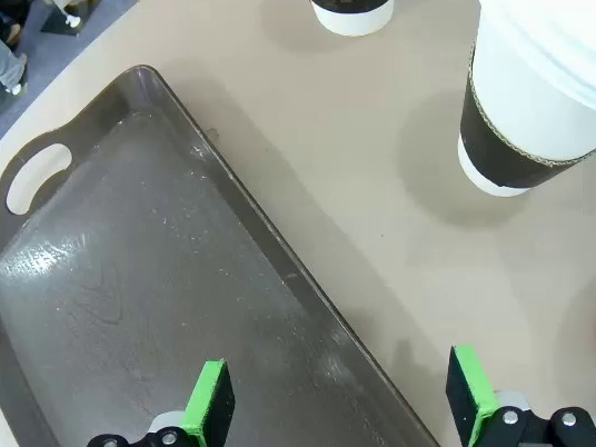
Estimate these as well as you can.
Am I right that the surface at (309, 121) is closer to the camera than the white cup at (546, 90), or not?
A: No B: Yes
A

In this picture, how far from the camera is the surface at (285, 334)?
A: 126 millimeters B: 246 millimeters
B

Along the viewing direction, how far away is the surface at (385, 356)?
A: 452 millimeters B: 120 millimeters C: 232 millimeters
C

